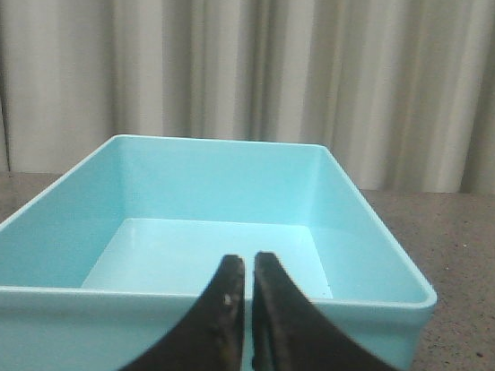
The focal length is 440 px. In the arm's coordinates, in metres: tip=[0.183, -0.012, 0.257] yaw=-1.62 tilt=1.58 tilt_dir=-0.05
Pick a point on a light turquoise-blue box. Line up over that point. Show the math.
Light turquoise-blue box: pixel (92, 270)
Where the gripper would land: below the image
Gap right in the image ≈ -0.119 m
Gap up in the image ≈ 0.257 m
Image right, in the arm's axes = (cos(yaw), sin(yaw)) = (cos(-1.62), sin(-1.62)) = (-0.049, -0.999)
Image up, in the arm's axes = (-sin(yaw), cos(yaw)) = (0.999, -0.049)
Move = gap right × image right + gap up × image up = -0.119 × (-0.049, -0.999) + 0.257 × (0.999, -0.049) = (0.263, 0.106) m
New position = tip + move = (0.183, -0.012) + (0.263, 0.106) = (0.446, 0.094) m
Length of the move = √(0.263² + 0.106²) = 0.284 m
Lined up to begin with (within 0.02 m)? 0.284 ≥ 0.02, so no
